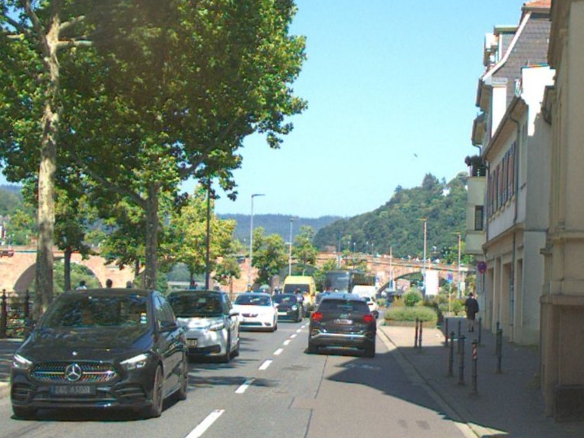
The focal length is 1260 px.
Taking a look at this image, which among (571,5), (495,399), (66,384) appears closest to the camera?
(66,384)

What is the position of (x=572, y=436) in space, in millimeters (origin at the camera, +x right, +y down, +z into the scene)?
(3236, 2394, 14230)

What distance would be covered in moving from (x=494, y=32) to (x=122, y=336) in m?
49.4

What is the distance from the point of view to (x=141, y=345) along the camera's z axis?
51.2 feet

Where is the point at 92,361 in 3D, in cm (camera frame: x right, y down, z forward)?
(-239, 164, 1521)

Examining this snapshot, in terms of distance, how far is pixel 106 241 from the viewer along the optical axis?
229 feet

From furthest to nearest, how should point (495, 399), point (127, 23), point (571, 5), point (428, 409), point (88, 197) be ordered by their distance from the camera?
point (88, 197), point (127, 23), point (495, 399), point (428, 409), point (571, 5)

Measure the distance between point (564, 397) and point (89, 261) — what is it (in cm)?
4454

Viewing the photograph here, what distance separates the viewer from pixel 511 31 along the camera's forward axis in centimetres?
6150

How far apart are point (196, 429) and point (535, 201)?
92.6ft

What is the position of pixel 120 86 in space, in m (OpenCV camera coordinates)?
(-5.77, -4.23, 43.09)

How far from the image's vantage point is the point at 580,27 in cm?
1634

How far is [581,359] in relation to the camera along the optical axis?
16.1m

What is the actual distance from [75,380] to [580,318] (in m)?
6.46

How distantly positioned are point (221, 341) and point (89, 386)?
483 inches

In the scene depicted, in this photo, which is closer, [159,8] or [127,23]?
[159,8]

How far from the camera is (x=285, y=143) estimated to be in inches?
1779

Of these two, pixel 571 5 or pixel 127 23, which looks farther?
pixel 127 23

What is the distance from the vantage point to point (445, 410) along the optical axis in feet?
59.9

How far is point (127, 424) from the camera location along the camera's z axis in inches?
586

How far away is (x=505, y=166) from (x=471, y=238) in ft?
59.4

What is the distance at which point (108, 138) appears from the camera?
36.3 meters
